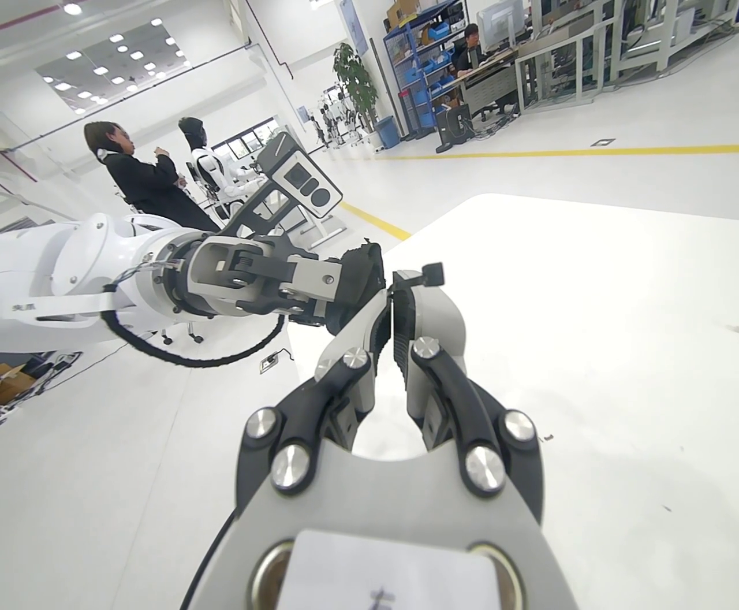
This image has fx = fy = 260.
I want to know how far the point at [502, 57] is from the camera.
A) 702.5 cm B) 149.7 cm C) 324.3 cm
C

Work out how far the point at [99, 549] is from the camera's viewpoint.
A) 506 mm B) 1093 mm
B

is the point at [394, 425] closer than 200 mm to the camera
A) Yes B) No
B

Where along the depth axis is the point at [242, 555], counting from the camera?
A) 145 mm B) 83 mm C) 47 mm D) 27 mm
C

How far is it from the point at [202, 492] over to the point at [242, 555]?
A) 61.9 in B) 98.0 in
A

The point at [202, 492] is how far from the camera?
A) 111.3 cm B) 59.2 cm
A

